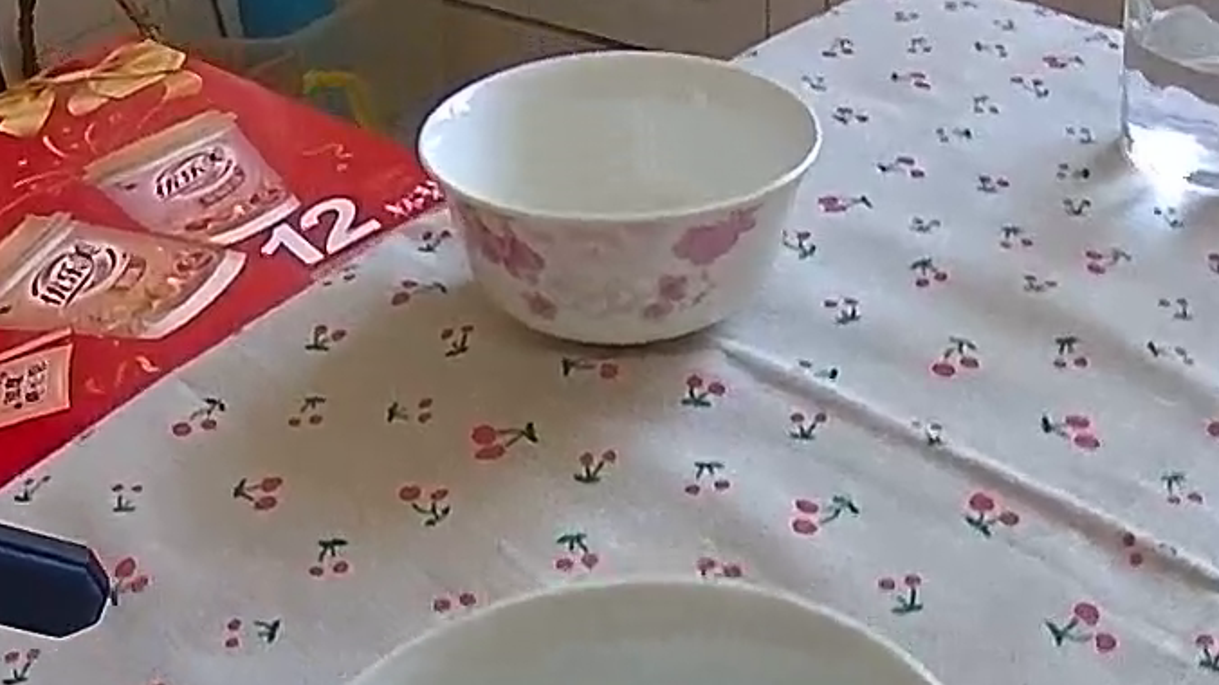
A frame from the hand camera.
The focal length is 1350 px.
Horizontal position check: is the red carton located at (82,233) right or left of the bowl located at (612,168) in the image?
left
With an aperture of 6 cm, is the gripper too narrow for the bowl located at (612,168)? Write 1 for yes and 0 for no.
1
